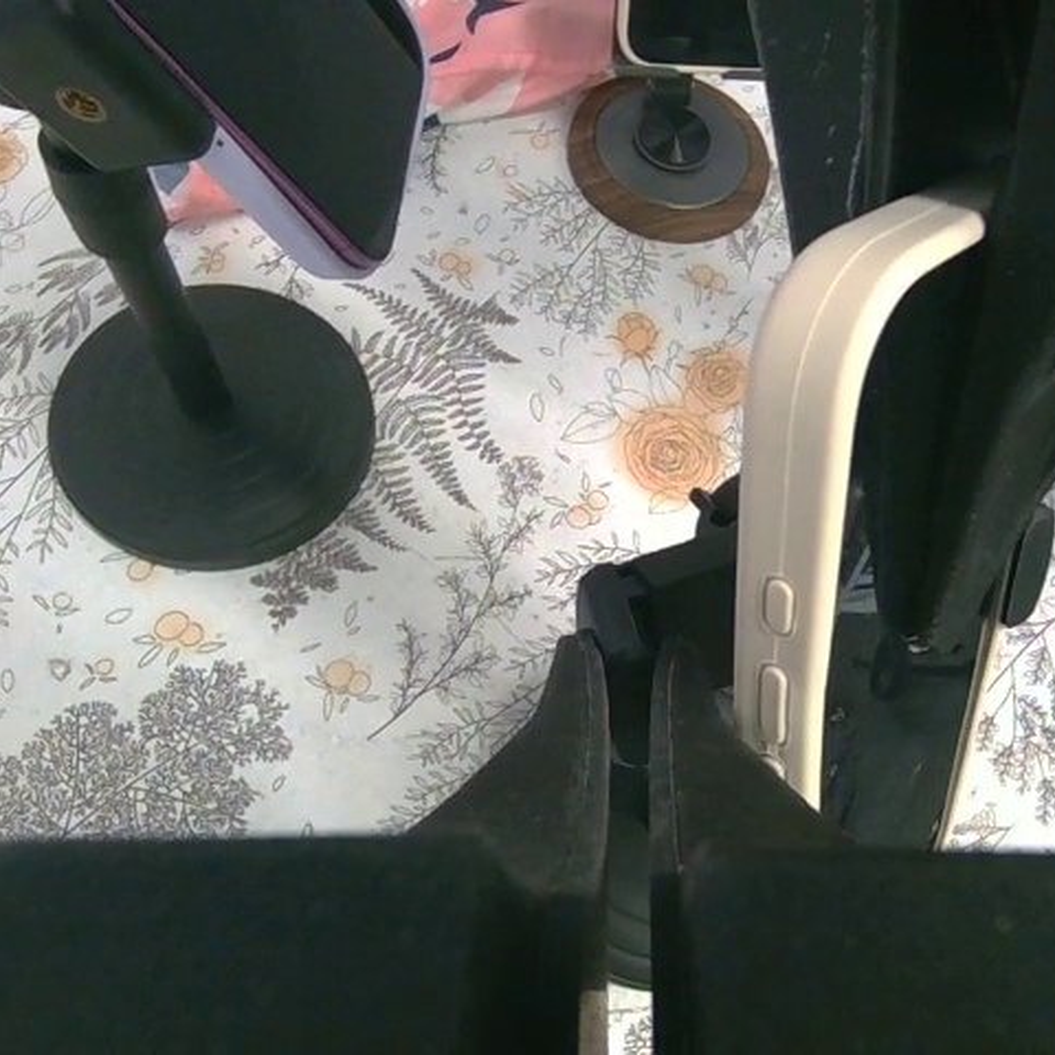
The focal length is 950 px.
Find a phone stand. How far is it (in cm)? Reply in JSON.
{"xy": [212, 423], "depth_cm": 33.3}
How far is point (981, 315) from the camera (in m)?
0.105
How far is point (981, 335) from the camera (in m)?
0.106
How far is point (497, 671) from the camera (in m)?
0.342
